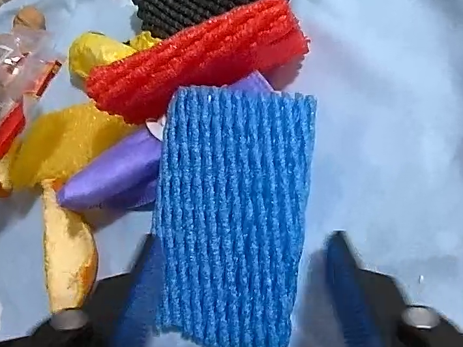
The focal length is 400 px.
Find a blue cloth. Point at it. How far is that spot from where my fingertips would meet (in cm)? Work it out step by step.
Where the fingertips would meet: pixel (251, 253), depth ≈ 12.9 cm
Blue cloth: pixel (237, 154), depth ≈ 13.6 cm
Forward = object depth - fingertip depth = 13.6 - 12.9 = 0.7 cm
Right of the fingertips ≈ -0.5 cm
Down from the fingertips ≈ -3.2 cm
Distance = √(forward² + right² + down²) = √(0.7² + (-0.5)² + (-3.2)²) = 3.3 cm
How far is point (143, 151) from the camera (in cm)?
15.5
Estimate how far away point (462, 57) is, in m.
0.150
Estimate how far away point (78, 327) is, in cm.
7.2
